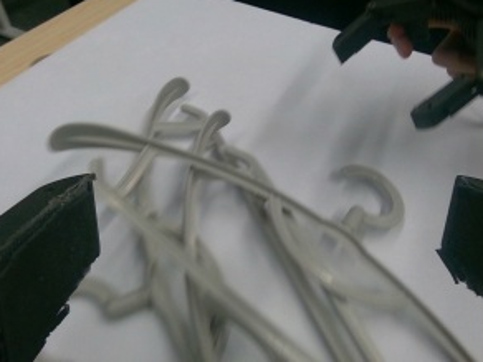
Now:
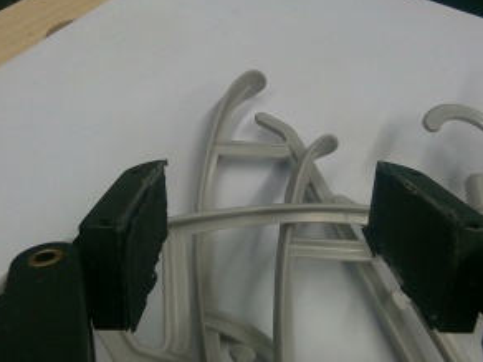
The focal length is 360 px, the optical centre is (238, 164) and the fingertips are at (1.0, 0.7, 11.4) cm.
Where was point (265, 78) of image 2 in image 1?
[188, 82]
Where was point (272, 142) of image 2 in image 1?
[191, 121]
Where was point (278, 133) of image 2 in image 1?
[195, 115]
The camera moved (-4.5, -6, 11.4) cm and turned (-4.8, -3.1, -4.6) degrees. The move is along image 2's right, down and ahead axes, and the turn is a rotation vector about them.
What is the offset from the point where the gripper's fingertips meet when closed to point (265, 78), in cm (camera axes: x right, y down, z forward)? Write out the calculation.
Match in image 1: (188, 82)
Lens distortion: small
With the camera's turn undone = (188, 82) rotated by (4.8, 3.1, 4.6) degrees = (215, 47)
Disparity in x = 215 - 265 = -50 px
Pixels from centre = 215 - 238 = -23 px
Depth = (focal length · move right - pixels from centre · move ahead) / disparity = (360 · (-4.5) - (-23) · 11.4) / (-50) = (-1620 - (-262.2)) / (-50) = -1357.8 / (-50) = 27.2 cm
Right of the camera = (x - centre x) · depth / focal length = (265 - 238) · 27.2 / 360 = 2.0 cm
Down from the camera = (y - centre y) · depth / focal length = (78 - 164) · 27.2 / 360 = -6.5 cm
Offset = (right, down, depth) - fingertips = (2.0, -6.5, 27.2) - (1.0, 0.7, 11.4) = (1.0, -7.2, 15.8) cm
Between the fingers? no
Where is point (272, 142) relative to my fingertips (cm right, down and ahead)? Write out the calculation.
Match in image 1: (191, 121)
Lens distortion: small
With the camera's turn undone = (191, 121) rotated by (4.8, 3.1, 4.6) degrees = (215, 87)
Disparity in x = 215 - 272 = -57 px
Pixels from centre = 215 - 238 = -23 px
Depth = (focal length · move right - pixels from centre · move ahead) / disparity = (360 · (-4.5) - (-23) · 11.4) / (-57) = (-1620 - (-262.2)) / (-57) = -1357.8 / (-57) = 23.8 cm
Right of the camera = (x - centre x) · depth / focal length = (272 - 238) · 23.8 / 360 = 2.2 cm
Down from the camera = (y - centre y) · depth / focal length = (142 - 164) · 23.8 / 360 = -1.5 cm
Offset = (right, down, depth) - fingertips = (2.2, -1.5, 23.8) - (1.0, 0.7, 11.4) = (1.2, -2.2, 12.4) cm
Between the fingers? no
